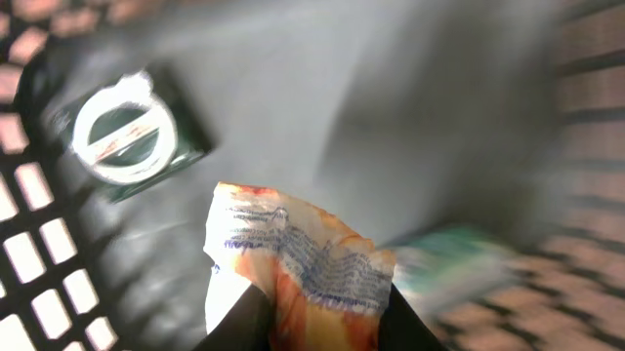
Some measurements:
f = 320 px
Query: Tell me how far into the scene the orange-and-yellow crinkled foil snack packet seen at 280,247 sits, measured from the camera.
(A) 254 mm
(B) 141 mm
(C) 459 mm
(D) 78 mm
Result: D
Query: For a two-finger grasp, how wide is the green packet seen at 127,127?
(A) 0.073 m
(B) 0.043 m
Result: A
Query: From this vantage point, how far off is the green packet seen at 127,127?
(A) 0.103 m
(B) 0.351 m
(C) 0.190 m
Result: C
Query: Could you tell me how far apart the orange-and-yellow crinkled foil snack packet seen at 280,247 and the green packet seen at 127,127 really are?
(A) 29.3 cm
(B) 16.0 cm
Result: B
